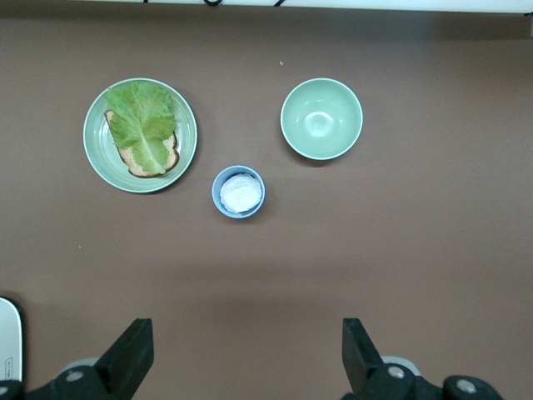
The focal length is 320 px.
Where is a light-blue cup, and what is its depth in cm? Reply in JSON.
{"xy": [234, 170], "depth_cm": 51.8}
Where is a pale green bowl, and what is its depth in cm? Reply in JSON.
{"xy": [321, 110], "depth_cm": 57.0}
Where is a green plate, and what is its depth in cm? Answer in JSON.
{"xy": [102, 154], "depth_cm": 57.0}
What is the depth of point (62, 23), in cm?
58.4
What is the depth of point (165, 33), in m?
0.584
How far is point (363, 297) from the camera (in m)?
0.589
